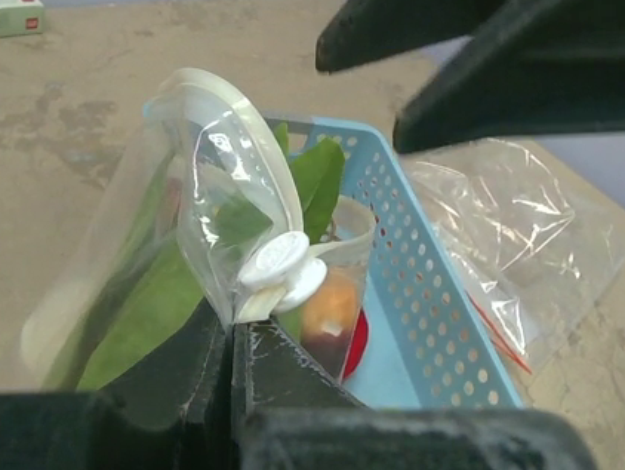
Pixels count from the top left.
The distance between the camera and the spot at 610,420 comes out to 49.2 centimeters.
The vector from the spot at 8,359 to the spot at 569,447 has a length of 37.5 centimeters.
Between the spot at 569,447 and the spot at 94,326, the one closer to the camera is the spot at 569,447.
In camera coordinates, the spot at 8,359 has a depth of 34.4 centimeters.
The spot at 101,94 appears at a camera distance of 54.6 centimeters.
